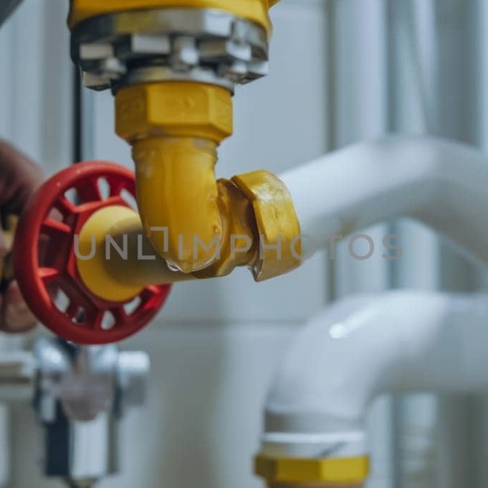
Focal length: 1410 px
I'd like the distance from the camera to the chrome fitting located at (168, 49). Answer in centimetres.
Close to 54.1 centimetres.
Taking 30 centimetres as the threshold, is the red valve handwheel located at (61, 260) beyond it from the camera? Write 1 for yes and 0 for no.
1
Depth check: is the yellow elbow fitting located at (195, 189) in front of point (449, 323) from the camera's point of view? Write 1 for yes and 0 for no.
1
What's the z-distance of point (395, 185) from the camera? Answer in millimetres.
799 millimetres or so.
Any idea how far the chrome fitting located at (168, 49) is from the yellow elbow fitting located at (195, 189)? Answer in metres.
0.062 metres or so.
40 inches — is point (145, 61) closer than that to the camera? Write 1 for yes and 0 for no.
1
